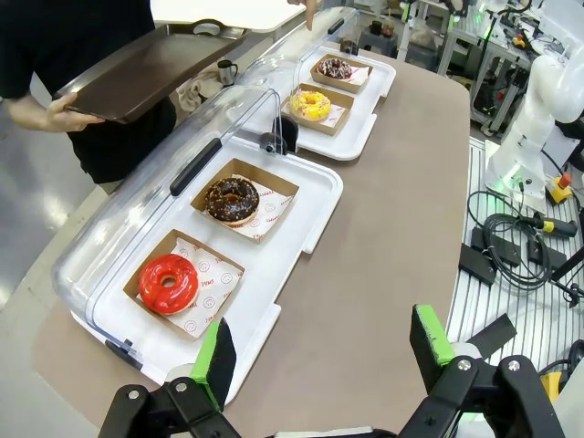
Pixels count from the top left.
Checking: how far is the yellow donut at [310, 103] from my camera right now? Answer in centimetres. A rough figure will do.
80 cm
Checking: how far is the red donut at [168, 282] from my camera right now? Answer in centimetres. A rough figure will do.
47 cm
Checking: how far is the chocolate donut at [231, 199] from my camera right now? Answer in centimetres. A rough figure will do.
58 cm
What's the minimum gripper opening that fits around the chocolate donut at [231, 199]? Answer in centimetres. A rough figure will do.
9 cm
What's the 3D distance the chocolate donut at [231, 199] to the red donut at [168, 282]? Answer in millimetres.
186 mm
